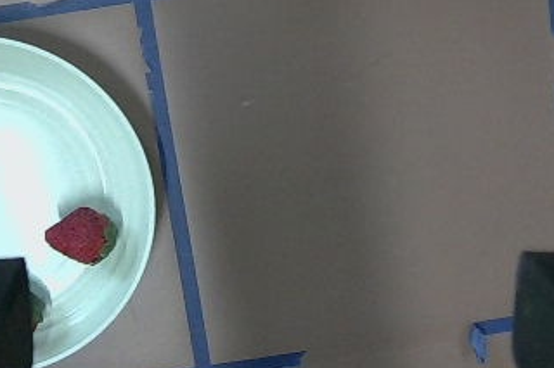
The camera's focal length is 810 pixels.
> what's the side-to-side gap from the fingers to the red strawberry at (85, 234)
No need to be exact.
Left 0.09 meters
> Depth reading at the red strawberry at (85, 234)? No need to be exact.
Approximately 0.45 meters
